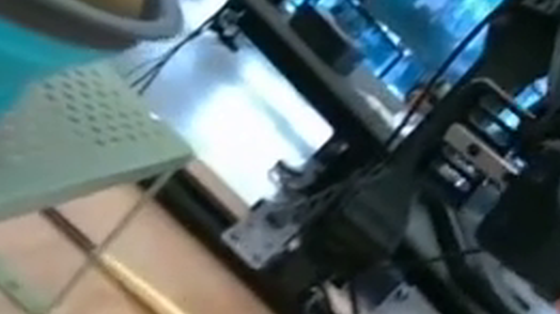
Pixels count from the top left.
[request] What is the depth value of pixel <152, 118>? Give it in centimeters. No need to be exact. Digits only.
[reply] 43
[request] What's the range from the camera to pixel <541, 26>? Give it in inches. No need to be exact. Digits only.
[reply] 24
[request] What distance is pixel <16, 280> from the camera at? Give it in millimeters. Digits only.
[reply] 486
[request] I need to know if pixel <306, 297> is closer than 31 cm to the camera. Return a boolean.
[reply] False
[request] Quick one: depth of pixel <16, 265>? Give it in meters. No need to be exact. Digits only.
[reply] 0.50
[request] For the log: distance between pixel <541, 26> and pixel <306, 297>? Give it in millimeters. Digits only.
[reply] 354
